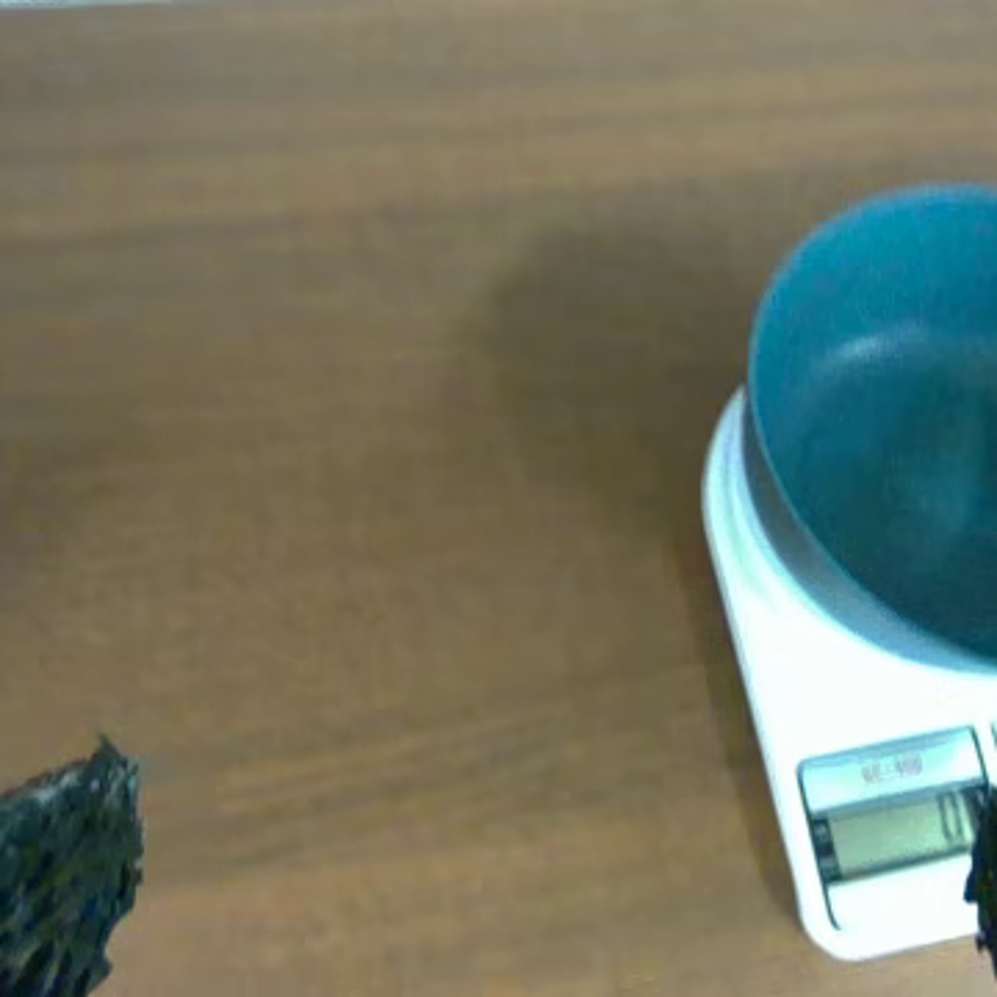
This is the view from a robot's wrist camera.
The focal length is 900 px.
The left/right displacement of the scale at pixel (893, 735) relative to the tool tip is 0.11 meters to the right.
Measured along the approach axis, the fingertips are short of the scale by 0.17 meters.
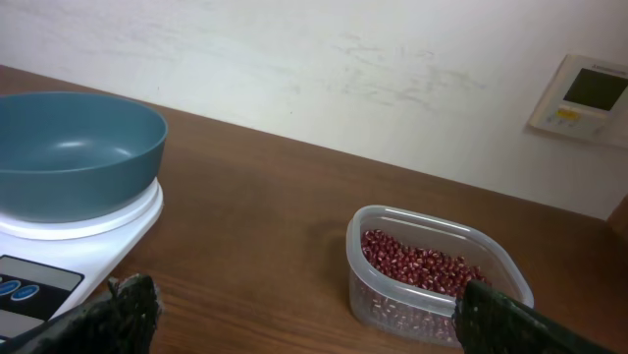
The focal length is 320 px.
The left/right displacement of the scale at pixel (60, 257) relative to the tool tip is 0.21 meters to the left.
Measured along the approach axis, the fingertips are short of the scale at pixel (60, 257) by 0.14 meters.
